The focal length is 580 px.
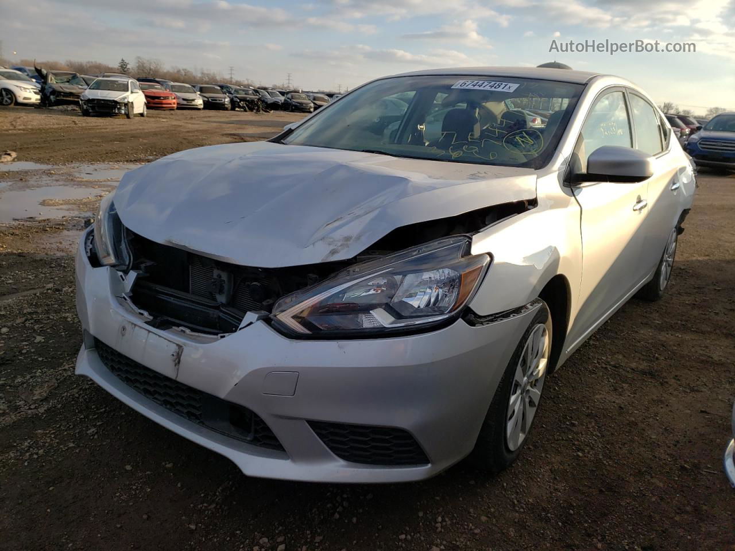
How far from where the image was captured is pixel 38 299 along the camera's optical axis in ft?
12.4

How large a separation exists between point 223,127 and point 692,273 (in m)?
18.4

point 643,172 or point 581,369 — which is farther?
point 581,369

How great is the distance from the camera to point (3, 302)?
3.68 metres

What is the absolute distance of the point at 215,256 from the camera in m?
1.97

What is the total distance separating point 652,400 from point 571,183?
132 cm

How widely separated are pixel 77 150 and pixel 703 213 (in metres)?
12.0

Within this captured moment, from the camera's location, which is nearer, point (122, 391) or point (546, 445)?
point (122, 391)

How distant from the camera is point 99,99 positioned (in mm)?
20672

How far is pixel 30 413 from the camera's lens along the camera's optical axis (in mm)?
2549

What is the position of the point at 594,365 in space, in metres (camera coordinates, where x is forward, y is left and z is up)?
(3.47, -1.37, -0.54)

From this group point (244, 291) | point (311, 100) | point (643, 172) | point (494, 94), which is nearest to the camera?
point (244, 291)

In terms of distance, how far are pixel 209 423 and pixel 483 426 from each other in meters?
0.98

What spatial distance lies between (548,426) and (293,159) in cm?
174

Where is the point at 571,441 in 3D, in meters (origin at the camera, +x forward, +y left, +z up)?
(2.65, -0.93, -0.76)

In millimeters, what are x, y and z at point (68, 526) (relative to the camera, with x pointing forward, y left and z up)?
(1942, 1007, -847)

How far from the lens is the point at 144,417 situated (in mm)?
2600

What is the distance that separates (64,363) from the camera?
299 centimetres

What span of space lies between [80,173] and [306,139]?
24.9 ft

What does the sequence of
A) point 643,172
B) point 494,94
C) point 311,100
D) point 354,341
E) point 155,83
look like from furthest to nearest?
point 311,100 > point 155,83 > point 494,94 > point 643,172 > point 354,341

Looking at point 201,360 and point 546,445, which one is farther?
point 546,445

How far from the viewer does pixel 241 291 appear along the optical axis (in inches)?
83.0

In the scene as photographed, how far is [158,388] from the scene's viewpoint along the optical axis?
2086 mm
